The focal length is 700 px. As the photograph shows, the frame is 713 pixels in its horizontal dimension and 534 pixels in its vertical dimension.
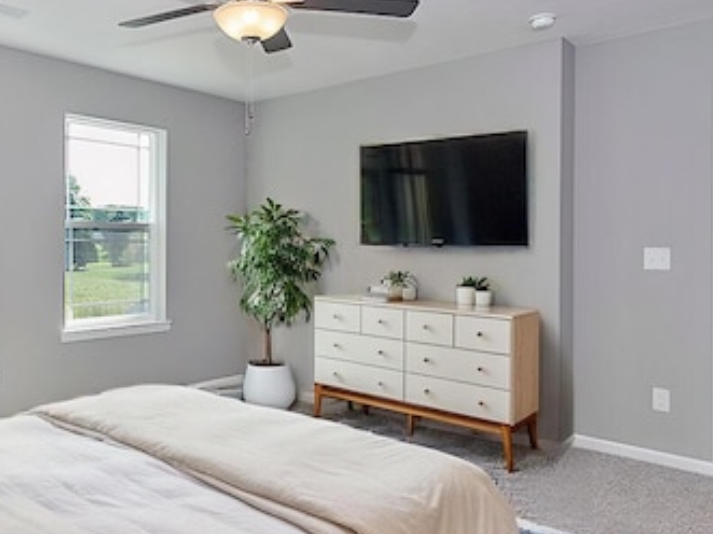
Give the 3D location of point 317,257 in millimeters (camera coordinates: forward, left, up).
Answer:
(5457, 317, 80)

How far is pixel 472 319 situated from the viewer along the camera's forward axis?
4.22 metres

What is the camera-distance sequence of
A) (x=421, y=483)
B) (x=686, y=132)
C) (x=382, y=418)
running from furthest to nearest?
(x=382, y=418)
(x=686, y=132)
(x=421, y=483)

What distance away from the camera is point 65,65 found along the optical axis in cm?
437

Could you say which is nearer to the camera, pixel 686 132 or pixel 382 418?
pixel 686 132

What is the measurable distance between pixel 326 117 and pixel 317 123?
10cm

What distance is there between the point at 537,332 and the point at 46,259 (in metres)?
3.13

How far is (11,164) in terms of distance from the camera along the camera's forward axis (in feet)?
13.4

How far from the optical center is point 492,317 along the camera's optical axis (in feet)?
13.6

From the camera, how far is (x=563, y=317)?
4514mm

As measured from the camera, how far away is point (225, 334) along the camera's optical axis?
18.9ft

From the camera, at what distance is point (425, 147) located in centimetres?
485

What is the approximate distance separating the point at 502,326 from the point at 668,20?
191 centimetres

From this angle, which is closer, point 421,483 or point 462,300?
point 421,483

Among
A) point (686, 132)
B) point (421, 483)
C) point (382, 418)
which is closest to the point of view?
point (421, 483)

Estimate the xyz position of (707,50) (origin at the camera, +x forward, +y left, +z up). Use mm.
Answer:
(4142, -1900, 1203)

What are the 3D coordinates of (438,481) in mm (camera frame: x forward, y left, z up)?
(2148, -227, -626)

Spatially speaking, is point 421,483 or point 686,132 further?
point 686,132

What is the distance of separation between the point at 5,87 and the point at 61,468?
116 inches

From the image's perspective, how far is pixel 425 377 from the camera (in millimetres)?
4415

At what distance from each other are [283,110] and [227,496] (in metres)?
4.14

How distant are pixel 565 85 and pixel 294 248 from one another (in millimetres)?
2175

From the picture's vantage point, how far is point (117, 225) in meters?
4.90
